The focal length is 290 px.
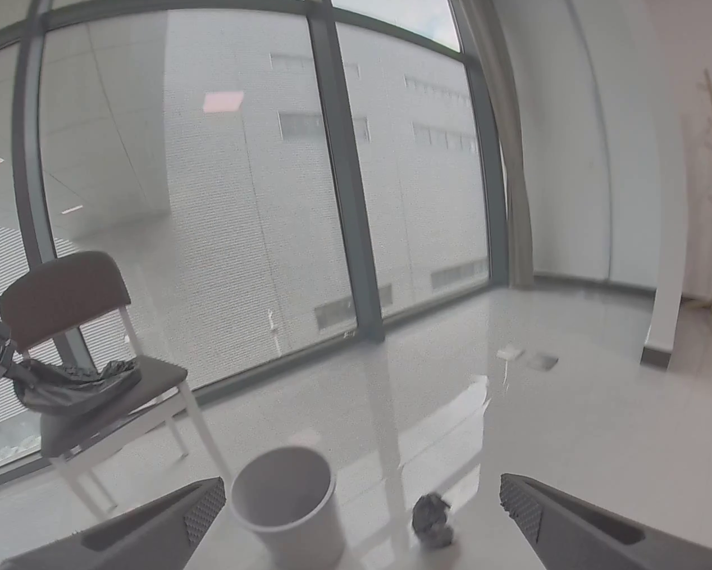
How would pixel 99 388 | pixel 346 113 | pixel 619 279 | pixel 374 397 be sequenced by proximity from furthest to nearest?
pixel 619 279 > pixel 346 113 > pixel 374 397 > pixel 99 388

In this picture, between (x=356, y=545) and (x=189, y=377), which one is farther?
(x=189, y=377)

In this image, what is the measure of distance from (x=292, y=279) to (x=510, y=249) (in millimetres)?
1887

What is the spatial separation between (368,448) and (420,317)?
1235 millimetres

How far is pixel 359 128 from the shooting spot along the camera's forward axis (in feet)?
5.487

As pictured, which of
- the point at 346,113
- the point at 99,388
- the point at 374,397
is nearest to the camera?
the point at 99,388

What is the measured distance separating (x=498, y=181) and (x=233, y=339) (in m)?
2.346

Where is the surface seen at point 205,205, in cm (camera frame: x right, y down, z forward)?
(-70.5, -39.2, 128.7)

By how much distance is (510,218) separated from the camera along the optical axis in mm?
2311

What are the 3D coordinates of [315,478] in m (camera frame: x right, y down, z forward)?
(-0.093, 0.427, 0.556)

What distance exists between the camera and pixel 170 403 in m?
0.568

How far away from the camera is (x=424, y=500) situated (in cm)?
46.8

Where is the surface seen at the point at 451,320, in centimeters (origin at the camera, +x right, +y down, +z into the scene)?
(62.6, 22.2, 183.6)

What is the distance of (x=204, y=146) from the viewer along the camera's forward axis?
4.131ft

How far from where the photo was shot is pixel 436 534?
0.424 metres

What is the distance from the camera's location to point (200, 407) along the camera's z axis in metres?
1.204

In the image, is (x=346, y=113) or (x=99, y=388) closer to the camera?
(x=99, y=388)

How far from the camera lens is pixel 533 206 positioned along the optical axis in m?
2.338

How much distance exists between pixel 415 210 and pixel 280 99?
108.2 cm

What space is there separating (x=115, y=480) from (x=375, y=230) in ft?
5.928

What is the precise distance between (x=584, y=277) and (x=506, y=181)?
1049 millimetres

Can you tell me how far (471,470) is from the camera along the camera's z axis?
671mm

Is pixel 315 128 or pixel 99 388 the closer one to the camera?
pixel 99 388
